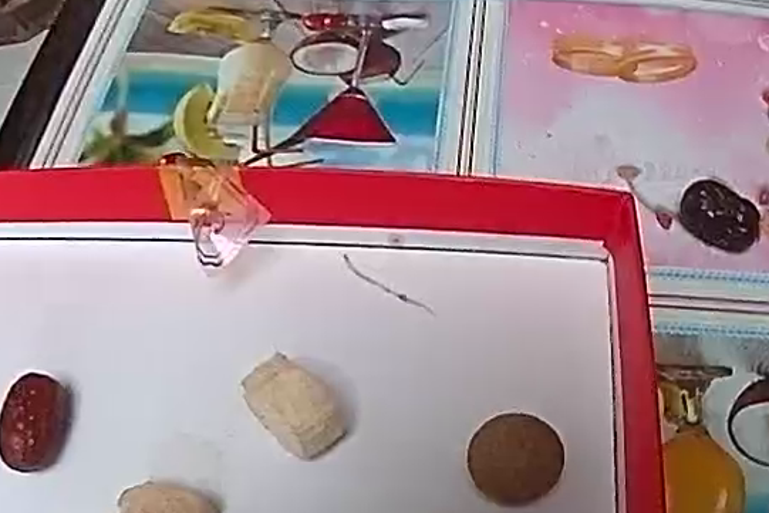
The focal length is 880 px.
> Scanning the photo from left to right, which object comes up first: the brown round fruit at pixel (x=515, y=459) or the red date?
The red date.
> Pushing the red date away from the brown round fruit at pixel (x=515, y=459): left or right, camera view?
Left.
